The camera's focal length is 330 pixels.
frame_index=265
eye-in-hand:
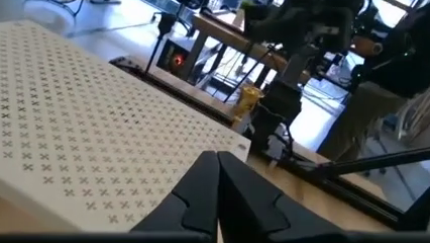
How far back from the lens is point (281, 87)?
70.2 cm
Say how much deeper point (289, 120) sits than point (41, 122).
46.7 cm
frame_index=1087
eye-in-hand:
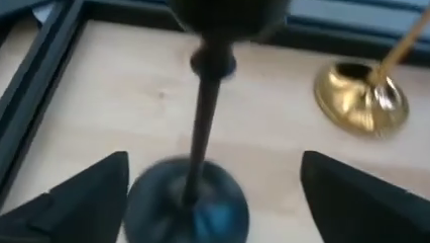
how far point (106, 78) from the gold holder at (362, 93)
18.4 cm
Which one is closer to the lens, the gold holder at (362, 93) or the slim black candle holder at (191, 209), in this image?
The slim black candle holder
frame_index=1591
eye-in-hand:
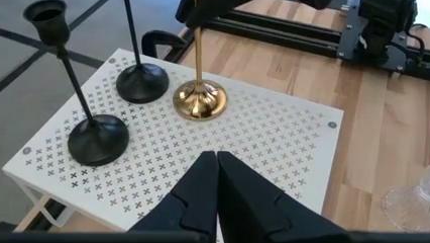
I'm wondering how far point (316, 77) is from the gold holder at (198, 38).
41.1 cm
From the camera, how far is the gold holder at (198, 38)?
33.8 cm
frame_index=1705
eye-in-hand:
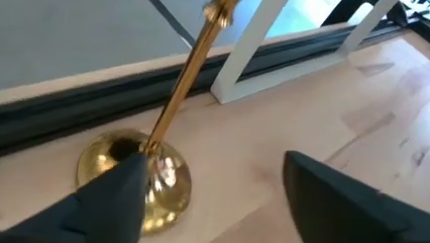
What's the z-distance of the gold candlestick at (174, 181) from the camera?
19.2 cm
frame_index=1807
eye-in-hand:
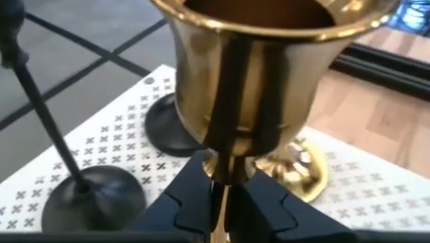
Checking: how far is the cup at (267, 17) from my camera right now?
8.6 cm
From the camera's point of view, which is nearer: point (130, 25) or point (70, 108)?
Point (70, 108)
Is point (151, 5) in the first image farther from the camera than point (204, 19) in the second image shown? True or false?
True
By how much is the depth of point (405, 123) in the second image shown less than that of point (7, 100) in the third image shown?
152.2 cm
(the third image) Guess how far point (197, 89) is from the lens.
39.7 cm
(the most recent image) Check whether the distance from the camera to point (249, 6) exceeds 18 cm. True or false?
False
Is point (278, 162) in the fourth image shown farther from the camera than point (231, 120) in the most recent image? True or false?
True
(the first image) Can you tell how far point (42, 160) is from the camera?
21.6 cm
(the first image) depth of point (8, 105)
24.8 cm
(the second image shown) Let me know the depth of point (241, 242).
17.7 cm
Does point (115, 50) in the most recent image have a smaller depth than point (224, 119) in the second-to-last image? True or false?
False
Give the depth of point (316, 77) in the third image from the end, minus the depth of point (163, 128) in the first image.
34.9 cm
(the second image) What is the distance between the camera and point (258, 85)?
24.5 cm
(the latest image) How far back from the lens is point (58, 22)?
252.6 cm
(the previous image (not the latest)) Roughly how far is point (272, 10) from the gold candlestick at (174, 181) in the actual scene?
12.3 cm
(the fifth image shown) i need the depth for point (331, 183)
24.3 cm
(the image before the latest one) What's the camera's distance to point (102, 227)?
6.5 cm
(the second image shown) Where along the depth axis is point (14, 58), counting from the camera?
23.1 cm
